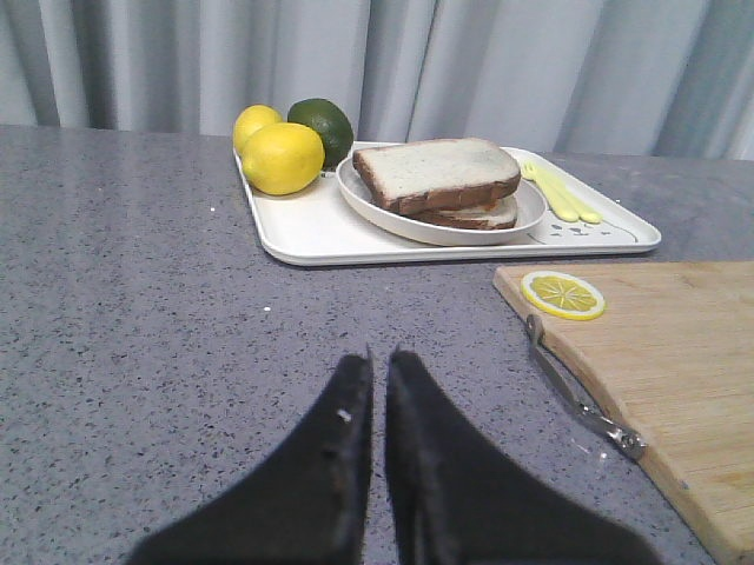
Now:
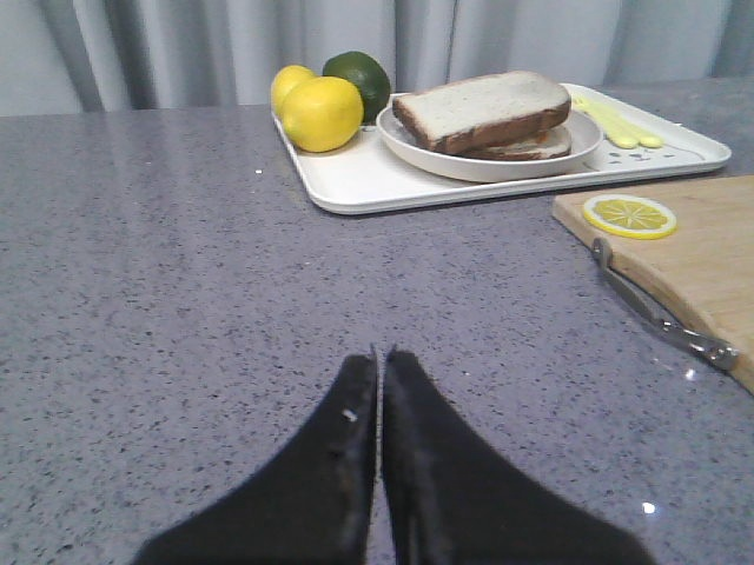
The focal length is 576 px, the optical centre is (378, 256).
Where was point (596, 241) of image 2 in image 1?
[530, 317]
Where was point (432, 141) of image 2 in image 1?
[388, 201]
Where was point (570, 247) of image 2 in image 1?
[506, 319]
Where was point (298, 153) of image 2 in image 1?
[255, 195]
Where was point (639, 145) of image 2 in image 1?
[579, 219]
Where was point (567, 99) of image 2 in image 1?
[517, 173]
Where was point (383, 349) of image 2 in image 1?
hidden
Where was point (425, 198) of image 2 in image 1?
[375, 256]
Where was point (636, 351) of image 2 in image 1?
[556, 433]
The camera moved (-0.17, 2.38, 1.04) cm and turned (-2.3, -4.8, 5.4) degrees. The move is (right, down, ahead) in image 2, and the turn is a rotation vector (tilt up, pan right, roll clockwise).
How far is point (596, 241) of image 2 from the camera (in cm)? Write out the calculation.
Match in image 1: (530, 317)
Lens distortion: small
Corrected for the turn = (530, 317) rotated by (2.3, 4.8, -5.4) degrees = (586, 278)
Shift in y = 278 - 241 = 37 px
Pixels from centre = 278 - 256 = 22 px
Depth = (focal length × move down - pixels from centre × move ahead) / shift = (576 × 2.38 - 22 × 1.04) / 37 = (1370.88 - 22.88) / 37 = 1348 / 37 = 36.4 cm
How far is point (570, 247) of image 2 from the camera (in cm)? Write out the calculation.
Match in image 1: (506, 319)
Lens distortion: small
Corrected for the turn = (506, 319) rotated by (2.3, 4.8, -5.4) degrees = (562, 282)
Shift in y = 282 - 247 = 35 px
Pixels from centre = 282 - 256 = 26 px
Depth = (focal length × move down - pixels from centre × move ahead) / shift = (576 × 2.38 - 26 × 1.04) / 35 = (1370.88 - 27.04) / 35 = 1343.84 / 35 = 38.4 cm
